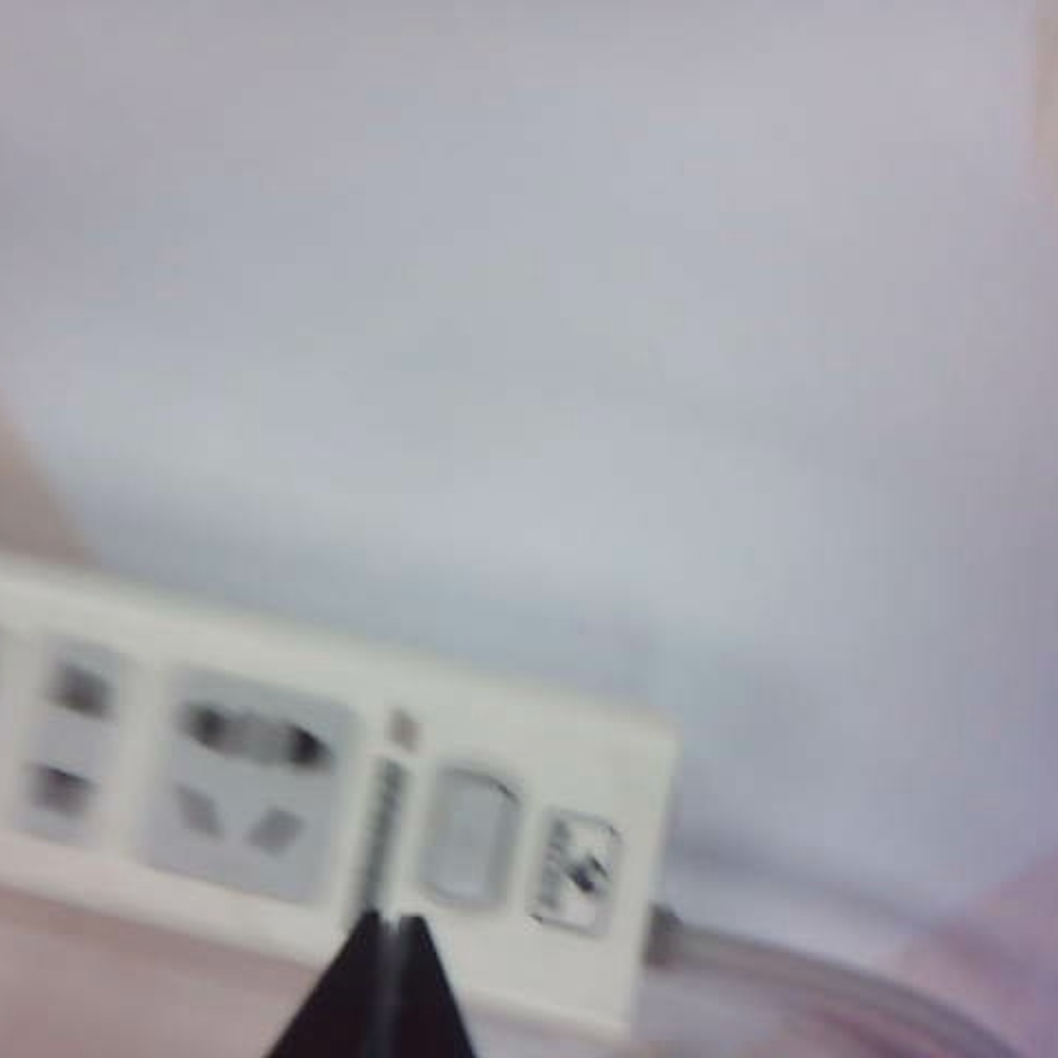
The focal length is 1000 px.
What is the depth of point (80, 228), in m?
0.213
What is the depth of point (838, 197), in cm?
21.0
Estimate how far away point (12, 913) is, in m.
0.206
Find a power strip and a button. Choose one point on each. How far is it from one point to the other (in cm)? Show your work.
Power strip: pixel (67, 737), depth ≈ 17.3 cm
Button: pixel (474, 805), depth ≈ 17.0 cm
Offset in the image plane ≈ 7.1 cm
Depth offset = 17.3 - 17.0 = 0.3 cm
Straight-line distance = √(offset in the image plane² + depth offset²) = √(7.1² + 0.3²) = 7.1 cm
